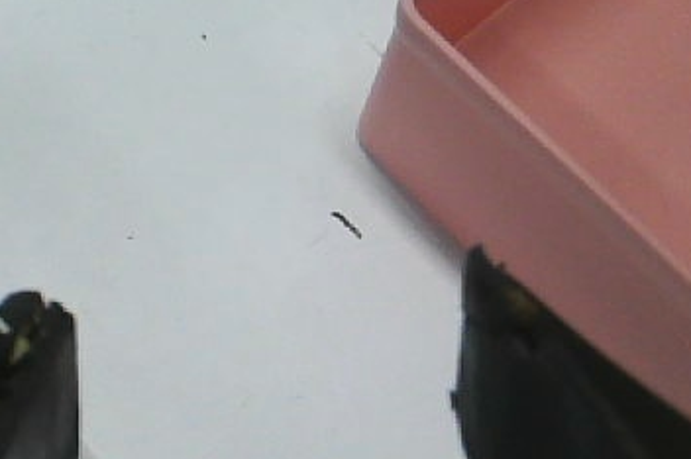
Which way should the end effector shift to line up with the pink bin at (x=642, y=77), left or right? right
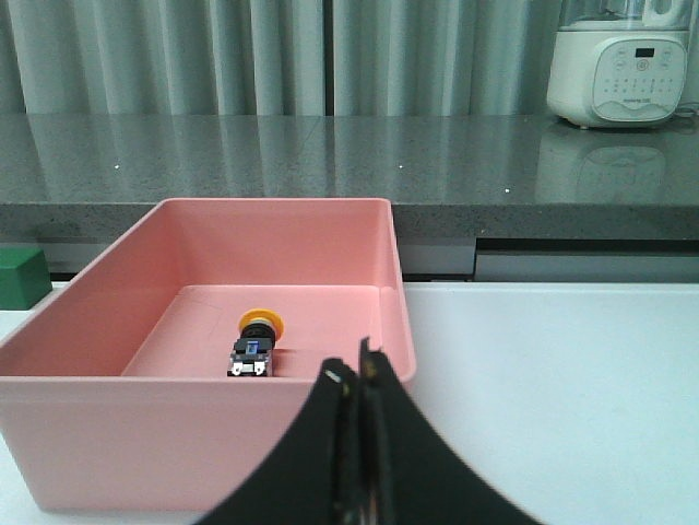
Which way should the end effector shift to line up with the pink bin at (x=132, y=439), left or right? left
